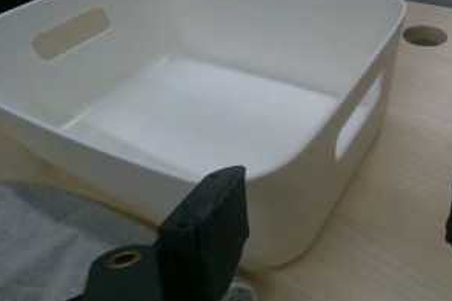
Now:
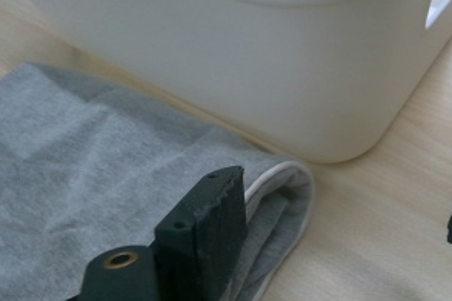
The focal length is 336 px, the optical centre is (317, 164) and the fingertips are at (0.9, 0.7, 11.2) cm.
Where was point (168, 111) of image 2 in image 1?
[131, 230]
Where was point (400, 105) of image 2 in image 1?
[331, 206]
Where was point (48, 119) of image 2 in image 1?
[20, 241]
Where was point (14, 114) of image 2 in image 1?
out of view
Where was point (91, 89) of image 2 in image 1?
[61, 209]
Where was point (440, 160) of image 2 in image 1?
[365, 254]
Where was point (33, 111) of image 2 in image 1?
[6, 233]
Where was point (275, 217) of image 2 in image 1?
out of view
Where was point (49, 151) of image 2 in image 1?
[22, 276]
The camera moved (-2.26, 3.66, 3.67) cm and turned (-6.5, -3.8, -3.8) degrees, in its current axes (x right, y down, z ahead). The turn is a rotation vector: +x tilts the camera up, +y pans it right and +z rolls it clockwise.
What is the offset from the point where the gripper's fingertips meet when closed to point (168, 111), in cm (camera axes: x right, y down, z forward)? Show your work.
In image 1: (131, 230)
Lens distortion: small
Without the rotation = (131, 230) rotated by (6.5, 3.8, 3.8) degrees = (159, 178)
Disparity in y = 178 - 111 = 67 px
Pixels from centre = 178 - 164 = 14 px
Depth = (focal length · move down - pixels from centre · move ahead) / disparity = (336 · 3.66 - 14 · 3.67) / 67 = (1229.76 - 51.38) / 67 = 1178.38 / 67 = 17.6 cm
Right of the camera = (x - centre x) · depth / focal length = (168 - 317) · 17.6 / 336 = -7.8 cm
Down from the camera = (y - centre y) · depth / focal length = (111 - 164) · 17.6 / 336 = -2.8 cm
From the fingertips = (right, down, depth) - fingertips = (-7.8, -2.8, 17.6) - (0.9, 0.7, 11.2) = (-8.7, -3.5, 6.4) cm
Would the fingertips close on that exact spot? no
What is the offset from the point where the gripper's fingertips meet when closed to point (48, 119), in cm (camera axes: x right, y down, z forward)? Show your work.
In image 1: (20, 241)
Lens distortion: small
Without the rotation = (20, 241) rotated by (6.5, 3.8, 3.8) degrees = (59, 181)
Disparity in y = 181 - 119 = 62 px
Pixels from centre = 181 - 164 = 17 px
Depth = (focal length · move down - pixels from centre · move ahead) / disparity = (336 · 3.66 - 17 · 3.67) / 62 = (1229.76 - 62.39) / 62 = 1167.37 / 62 = 18.8 cm
Right of the camera ≈ -15.3 cm
Down from the camera ≈ -2.6 cm
From the fingertips = (right, down, depth) - fingertips = (-15.3, -2.6, 18.8) - (0.9, 0.7, 11.2) = (-16.2, -3.3, 7.6) cm
Would the fingertips close on that exact spot? no
